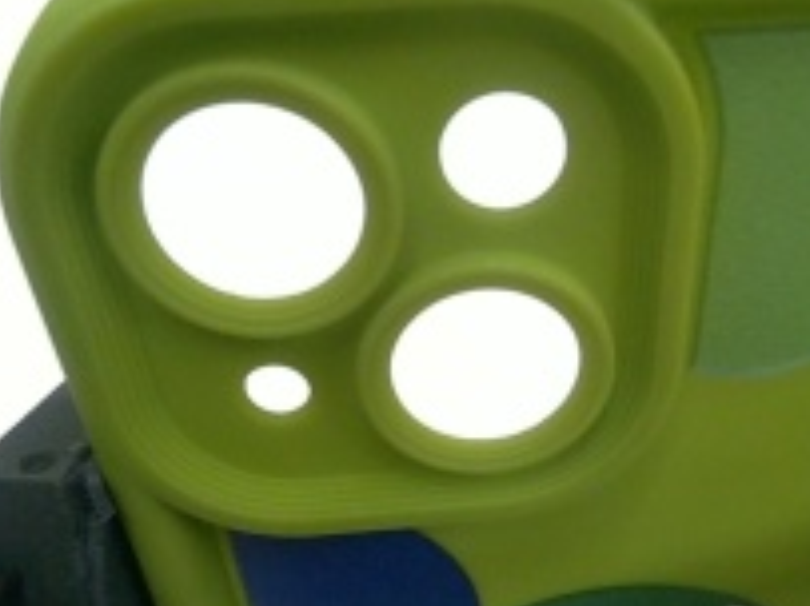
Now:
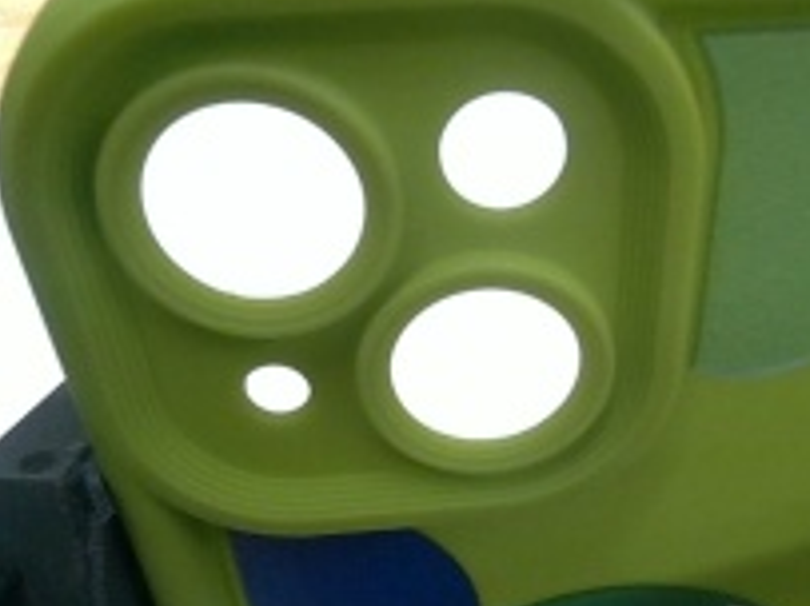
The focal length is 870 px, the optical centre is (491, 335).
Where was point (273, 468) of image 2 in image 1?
moved
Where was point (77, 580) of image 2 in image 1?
on the gripper
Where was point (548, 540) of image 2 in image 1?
moved
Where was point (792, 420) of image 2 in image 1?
moved
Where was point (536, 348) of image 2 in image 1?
moved
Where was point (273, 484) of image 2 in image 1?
moved
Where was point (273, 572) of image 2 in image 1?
on the gripper
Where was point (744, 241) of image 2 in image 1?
moved
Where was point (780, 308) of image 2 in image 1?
moved
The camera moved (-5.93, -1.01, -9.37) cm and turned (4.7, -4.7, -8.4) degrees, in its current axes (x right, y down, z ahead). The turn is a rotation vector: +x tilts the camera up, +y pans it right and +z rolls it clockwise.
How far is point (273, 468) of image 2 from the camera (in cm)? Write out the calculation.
In image 1: it moved, so can't triangulate
Depth by eye ≈ 6.8 cm
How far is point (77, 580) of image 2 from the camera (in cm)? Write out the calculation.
In image 1: it moves with the camera, so can't triangulate
Depth by eye ≈ 7.2 cm
